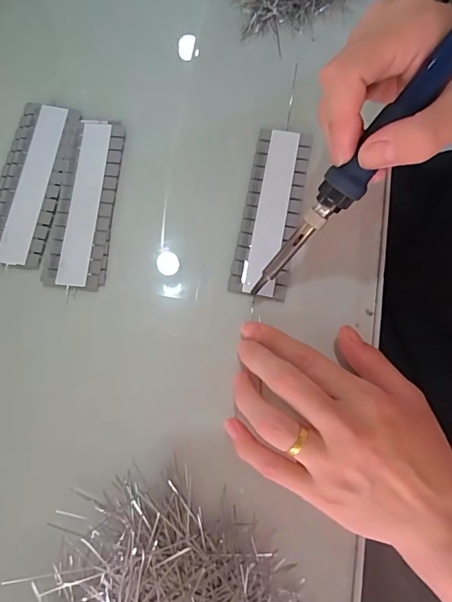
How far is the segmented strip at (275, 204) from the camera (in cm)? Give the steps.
Edges: (292, 131), (259, 296)
True size ≈ 11.7 cm
Size in pixels = √((292 − 259)² + (296 − 131)²) = 168 px
Focal length ≈ 400 px
Depth = focal length × true size / size in pixels = 400 × 11.7 / 168 = 27.9 cm
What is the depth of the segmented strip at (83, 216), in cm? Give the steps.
Edges: (96, 120), (72, 289)
True size ≈ 12.1 cm
Size in pixels = √((96 − 72)² + (289 − 120)²) = 171 px
Depth = focal length × true size / size in pixels = 400 × 12.1 / 171 = 28.3 cm
